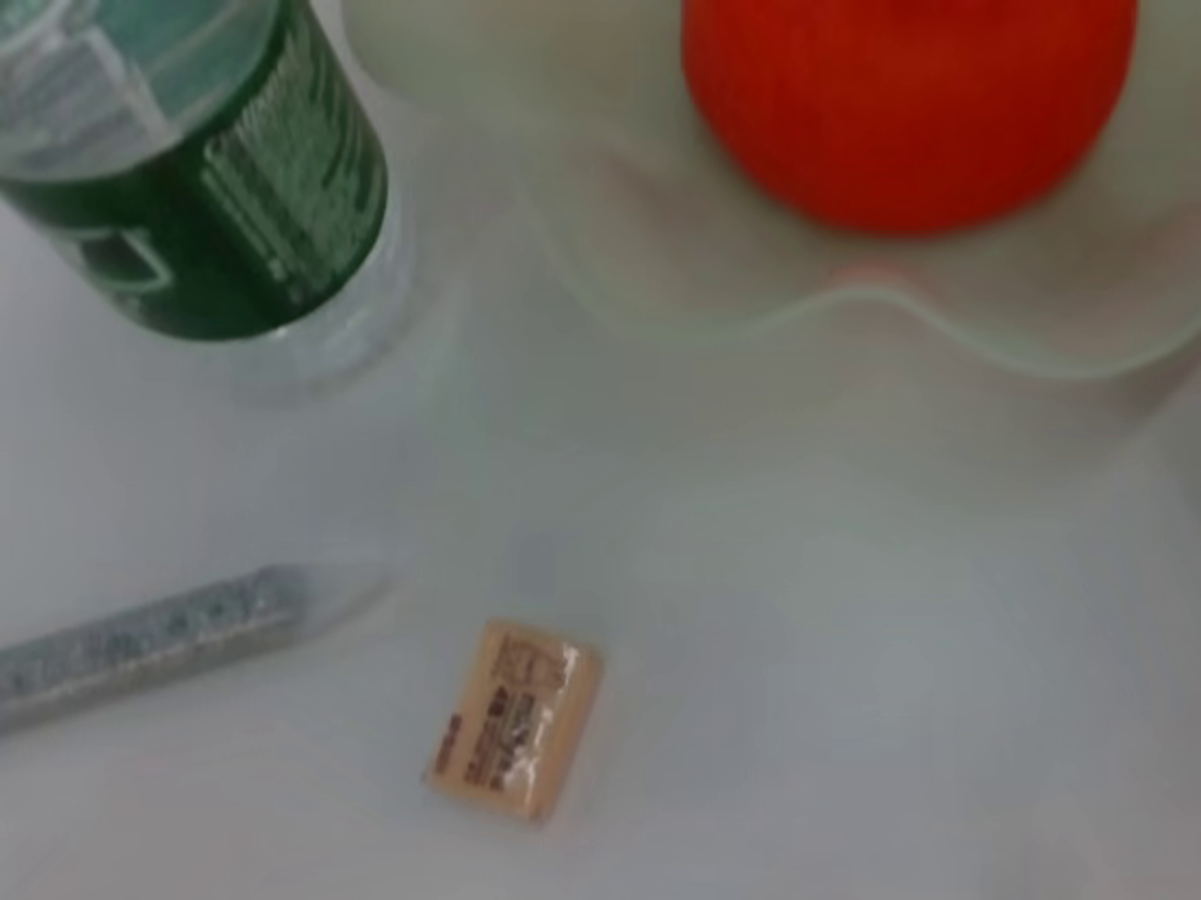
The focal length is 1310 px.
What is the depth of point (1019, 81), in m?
0.232
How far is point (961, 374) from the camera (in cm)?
26.0
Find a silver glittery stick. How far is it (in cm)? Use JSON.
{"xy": [185, 638], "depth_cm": 24.3}
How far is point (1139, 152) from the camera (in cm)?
26.8
